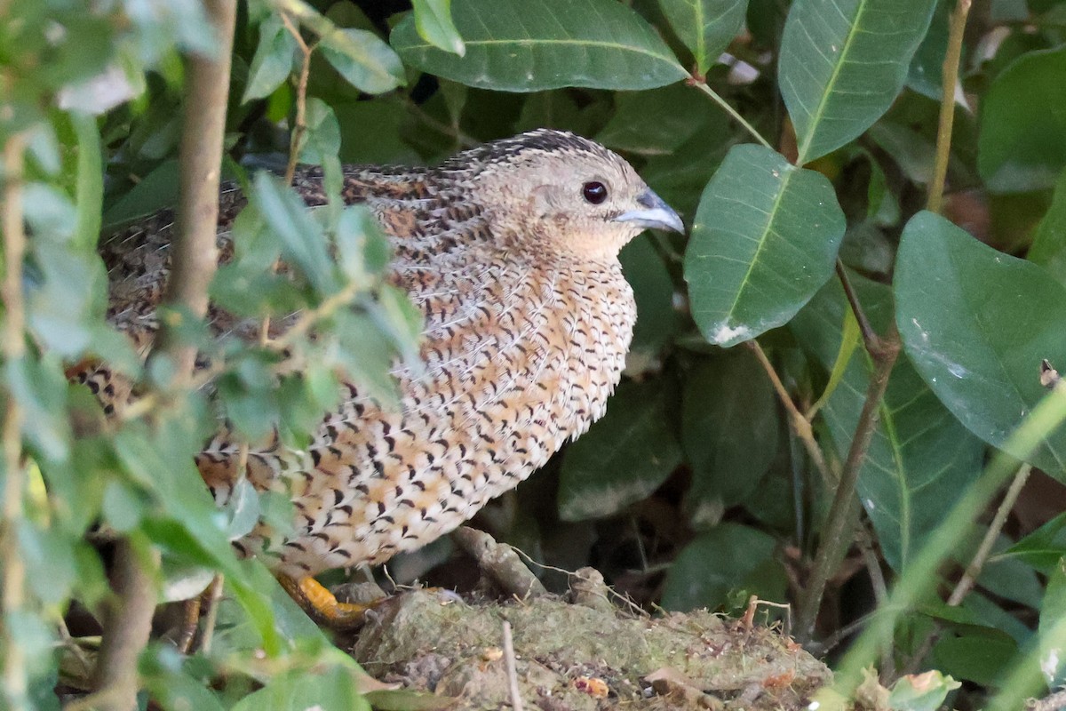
- How much jaw opening does the thin stem located at x=847, y=488 require, in meters? Tell me briefly.
- Roughly 0.003 meters.
